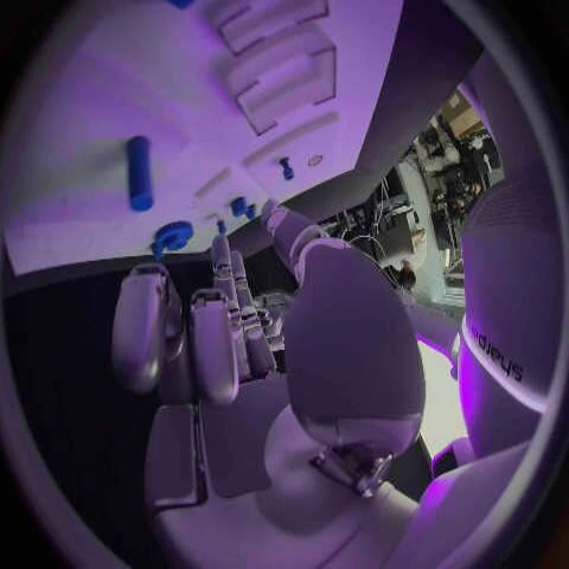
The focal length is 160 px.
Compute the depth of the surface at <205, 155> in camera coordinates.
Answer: Somewhere near 12.3 cm.
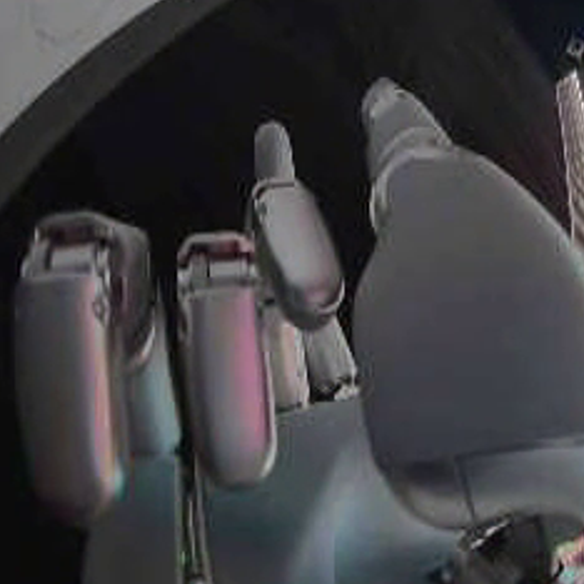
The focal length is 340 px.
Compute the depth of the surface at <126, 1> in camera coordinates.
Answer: Somewhere near 18.5 cm.
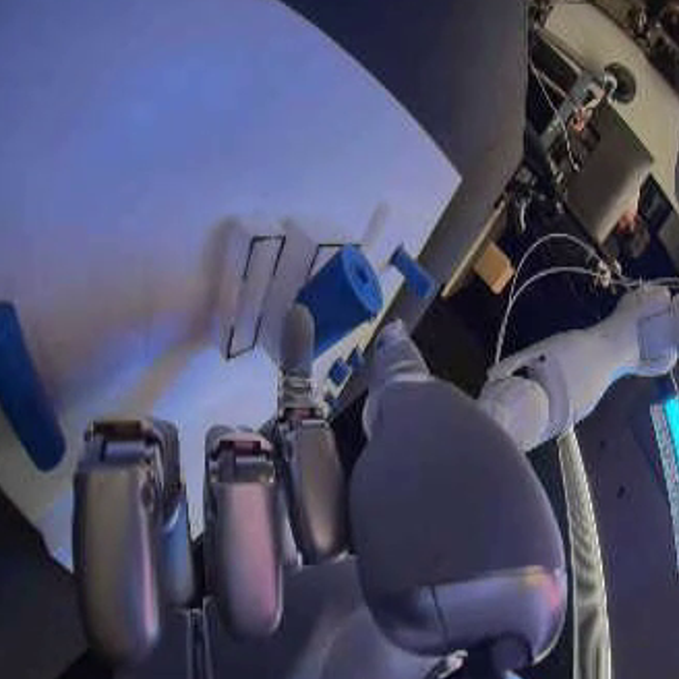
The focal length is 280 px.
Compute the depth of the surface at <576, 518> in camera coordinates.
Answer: Somewhere near 183.0 cm.
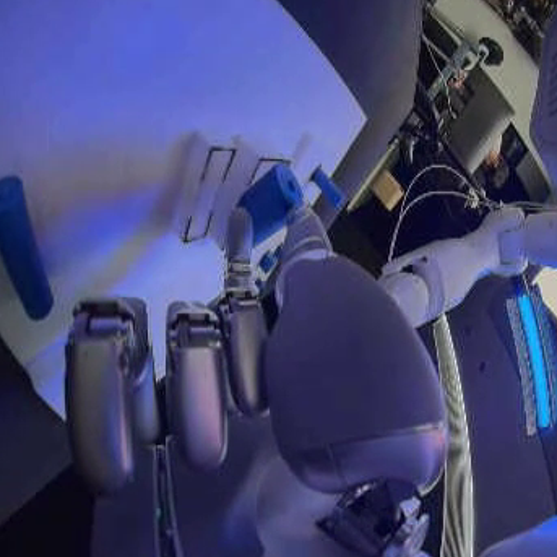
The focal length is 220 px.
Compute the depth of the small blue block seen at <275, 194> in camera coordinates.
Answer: Somewhere near 12.4 cm.
